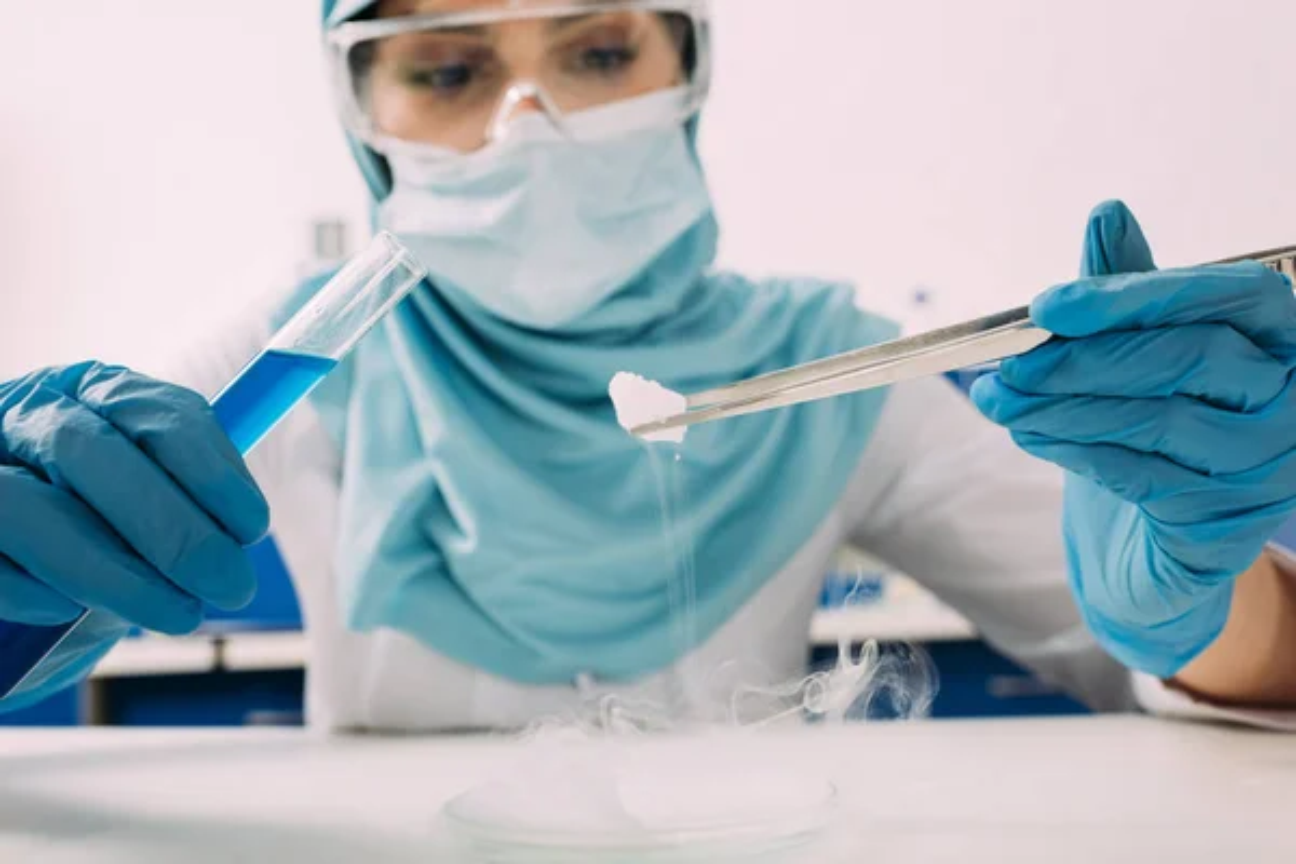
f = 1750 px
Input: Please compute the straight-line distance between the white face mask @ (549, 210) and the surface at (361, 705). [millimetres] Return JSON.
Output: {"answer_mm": 242}
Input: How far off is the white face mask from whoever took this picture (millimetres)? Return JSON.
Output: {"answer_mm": 800}
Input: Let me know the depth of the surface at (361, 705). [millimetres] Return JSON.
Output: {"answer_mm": 803}
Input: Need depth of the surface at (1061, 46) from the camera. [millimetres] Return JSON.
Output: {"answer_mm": 732}
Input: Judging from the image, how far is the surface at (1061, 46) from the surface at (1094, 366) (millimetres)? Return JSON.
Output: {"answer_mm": 233}
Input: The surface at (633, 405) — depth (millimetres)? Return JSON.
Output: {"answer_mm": 586}
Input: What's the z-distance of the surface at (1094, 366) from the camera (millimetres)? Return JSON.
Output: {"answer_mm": 549}
